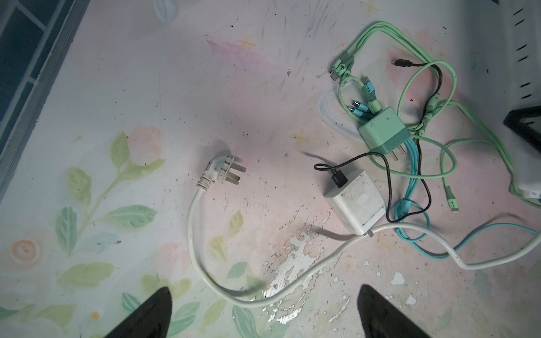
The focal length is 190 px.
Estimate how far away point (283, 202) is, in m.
0.25
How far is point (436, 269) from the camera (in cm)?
27.8
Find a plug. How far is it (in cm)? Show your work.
Position in the image: (218, 173)
Edges: (217, 157), (222, 182)
Size in pixels = sqrt((222 - 217)^2 + (182 - 157)^2) = 25 px
Physical size: about 3.0 cm
Distance from the camera = focal length * physical size / size in pixels = 190 * 3.0 / 25 = 22.8 cm
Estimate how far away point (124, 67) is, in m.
0.23
